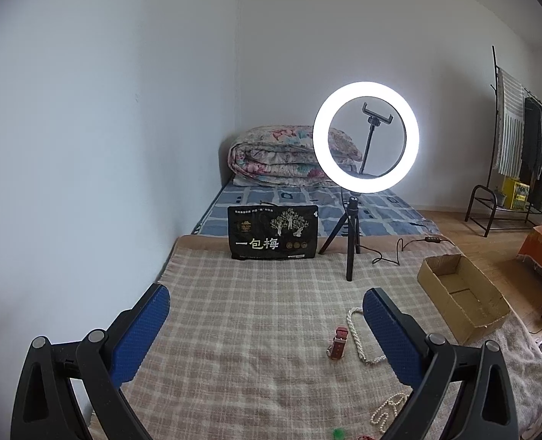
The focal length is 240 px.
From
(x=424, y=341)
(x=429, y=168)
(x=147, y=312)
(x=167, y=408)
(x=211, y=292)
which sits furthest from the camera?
(x=429, y=168)

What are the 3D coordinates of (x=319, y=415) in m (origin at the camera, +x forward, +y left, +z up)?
(0.254, -0.076, -0.291)

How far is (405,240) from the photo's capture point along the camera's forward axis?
72.1cm

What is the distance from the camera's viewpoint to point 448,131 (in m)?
1.548

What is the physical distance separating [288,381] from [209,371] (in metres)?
0.131

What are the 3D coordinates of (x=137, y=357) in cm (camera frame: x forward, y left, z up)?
(6.9, 5.2, -5.4)

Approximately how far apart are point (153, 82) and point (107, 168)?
0.889ft

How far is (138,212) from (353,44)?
1812 mm

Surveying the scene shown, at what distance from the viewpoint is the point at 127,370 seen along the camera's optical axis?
0.060m

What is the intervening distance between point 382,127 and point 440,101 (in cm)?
67.0

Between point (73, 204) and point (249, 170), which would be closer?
point (73, 204)

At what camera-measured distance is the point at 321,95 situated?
1.528m

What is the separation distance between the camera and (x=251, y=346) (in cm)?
37.6

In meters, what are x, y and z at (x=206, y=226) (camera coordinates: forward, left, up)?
(0.860, 0.243, -0.024)

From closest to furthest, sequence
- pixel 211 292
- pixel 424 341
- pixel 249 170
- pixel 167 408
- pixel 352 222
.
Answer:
pixel 424 341, pixel 167 408, pixel 211 292, pixel 352 222, pixel 249 170

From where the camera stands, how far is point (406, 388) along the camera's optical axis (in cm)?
26.9

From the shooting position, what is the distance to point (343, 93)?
1.370 ft

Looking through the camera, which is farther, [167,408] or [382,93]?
[382,93]

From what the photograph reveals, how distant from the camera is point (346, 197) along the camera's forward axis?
1176 mm

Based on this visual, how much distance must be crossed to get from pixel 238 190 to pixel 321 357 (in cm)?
101.9

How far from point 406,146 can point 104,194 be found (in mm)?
636

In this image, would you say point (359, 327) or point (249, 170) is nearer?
point (359, 327)

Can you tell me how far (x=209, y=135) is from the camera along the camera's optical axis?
3.220 ft
